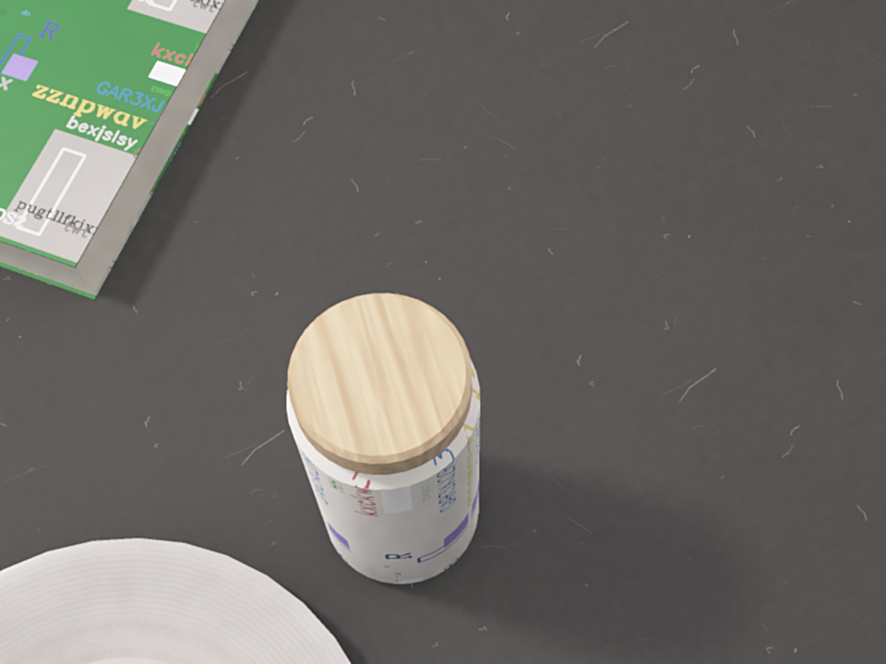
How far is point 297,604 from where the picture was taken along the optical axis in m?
0.52

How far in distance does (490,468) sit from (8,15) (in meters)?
0.32

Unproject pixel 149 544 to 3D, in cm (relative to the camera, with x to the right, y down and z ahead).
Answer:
(-12.0, 8.6, 53.3)

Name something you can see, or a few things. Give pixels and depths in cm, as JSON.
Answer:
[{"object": "jar", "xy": [389, 433], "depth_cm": 40.8}]

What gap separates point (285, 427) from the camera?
0.57m

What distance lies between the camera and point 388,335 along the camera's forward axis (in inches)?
16.60

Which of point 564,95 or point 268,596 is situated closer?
point 268,596

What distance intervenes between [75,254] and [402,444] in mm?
231

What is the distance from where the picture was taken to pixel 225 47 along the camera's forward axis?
0.65 metres

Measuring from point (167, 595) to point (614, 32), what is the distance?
346 millimetres

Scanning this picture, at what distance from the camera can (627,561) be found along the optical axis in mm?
542

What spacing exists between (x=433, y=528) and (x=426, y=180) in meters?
0.20

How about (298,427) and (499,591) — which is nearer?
(298,427)

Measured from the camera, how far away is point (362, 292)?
1.956 ft

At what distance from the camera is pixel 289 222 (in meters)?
0.61

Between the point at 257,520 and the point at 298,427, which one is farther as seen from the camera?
the point at 257,520

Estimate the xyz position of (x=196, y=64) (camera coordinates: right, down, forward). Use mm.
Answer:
(-117, -127, 623)

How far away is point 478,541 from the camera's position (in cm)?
54.7
